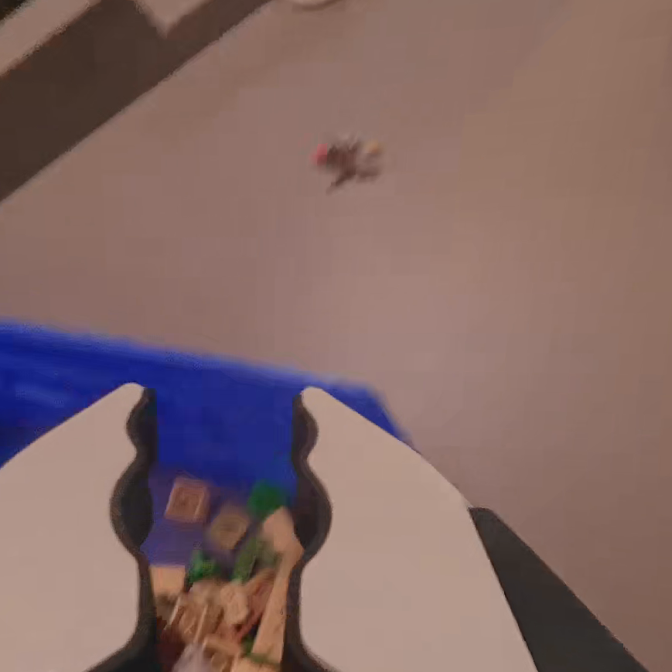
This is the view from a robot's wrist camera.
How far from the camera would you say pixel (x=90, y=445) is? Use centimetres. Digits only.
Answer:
9.8
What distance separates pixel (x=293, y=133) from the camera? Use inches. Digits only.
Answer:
15.2
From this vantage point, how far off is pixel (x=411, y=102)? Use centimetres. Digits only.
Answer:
37.5
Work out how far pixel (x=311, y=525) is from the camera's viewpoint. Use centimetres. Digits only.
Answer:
9.8
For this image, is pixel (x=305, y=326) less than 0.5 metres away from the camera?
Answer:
yes
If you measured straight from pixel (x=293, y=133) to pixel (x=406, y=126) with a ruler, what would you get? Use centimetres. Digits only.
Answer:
6.4
